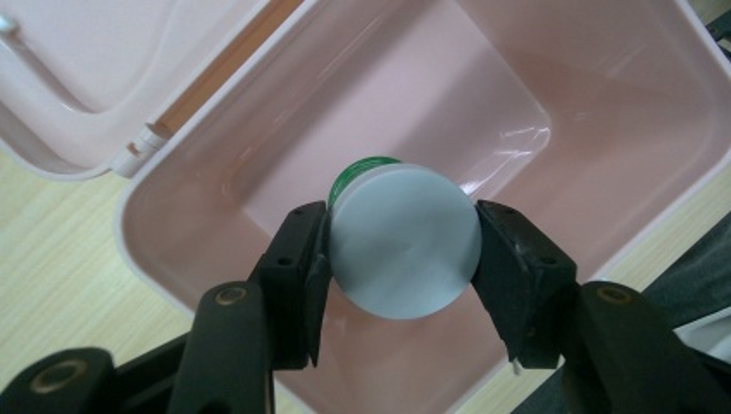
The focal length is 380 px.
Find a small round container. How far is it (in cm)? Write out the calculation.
Pixel: (402, 240)
Edges: (405, 163), (405, 319)
Span in the image = 319 - 163 = 156 px
Physical span: about 4.0 cm
Depth = focal length * physical span / span in the image = 380 * 4.0 / 156 = 9.7 cm
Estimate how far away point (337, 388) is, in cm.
19.0
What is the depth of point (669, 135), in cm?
17.9
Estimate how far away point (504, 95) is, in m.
0.264
